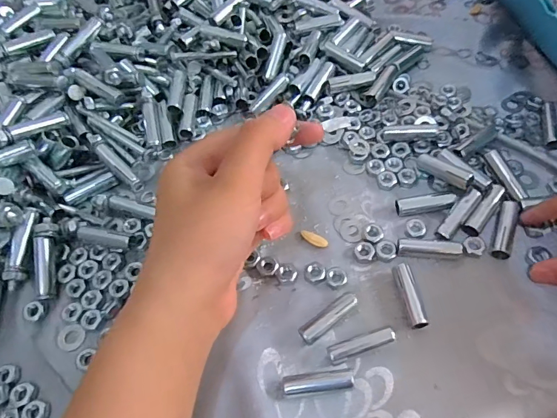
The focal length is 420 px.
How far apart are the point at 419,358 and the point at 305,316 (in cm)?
7.0

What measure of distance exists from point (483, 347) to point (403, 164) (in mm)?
134

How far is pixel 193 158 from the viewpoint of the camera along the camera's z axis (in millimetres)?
210

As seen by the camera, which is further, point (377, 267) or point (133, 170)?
point (133, 170)

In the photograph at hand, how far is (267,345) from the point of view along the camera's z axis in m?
0.247

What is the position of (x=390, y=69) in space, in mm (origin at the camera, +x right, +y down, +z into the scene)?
(91, -113, 339)

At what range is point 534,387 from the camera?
0.218 metres

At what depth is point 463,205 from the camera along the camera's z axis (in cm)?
26.9

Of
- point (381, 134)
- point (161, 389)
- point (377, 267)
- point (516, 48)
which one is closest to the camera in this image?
point (161, 389)

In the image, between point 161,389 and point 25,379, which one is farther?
point 25,379

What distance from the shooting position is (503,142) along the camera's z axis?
0.979ft

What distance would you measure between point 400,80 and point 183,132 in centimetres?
18.1

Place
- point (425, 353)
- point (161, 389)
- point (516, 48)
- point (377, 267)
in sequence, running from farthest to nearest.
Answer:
point (516, 48) → point (377, 267) → point (425, 353) → point (161, 389)

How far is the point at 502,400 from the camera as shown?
0.713 ft

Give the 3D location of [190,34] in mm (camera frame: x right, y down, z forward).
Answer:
(-75, -148, 365)

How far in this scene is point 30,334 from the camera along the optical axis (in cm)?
27.3

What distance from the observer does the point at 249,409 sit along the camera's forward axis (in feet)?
0.742

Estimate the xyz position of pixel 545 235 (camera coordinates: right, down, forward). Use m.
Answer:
(0.171, 0.017, 0.258)

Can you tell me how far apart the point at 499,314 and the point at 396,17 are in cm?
29.1

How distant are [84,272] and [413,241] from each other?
221 mm

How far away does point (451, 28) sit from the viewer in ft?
1.243

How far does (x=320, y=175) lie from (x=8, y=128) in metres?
0.222

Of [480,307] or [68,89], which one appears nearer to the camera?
[480,307]
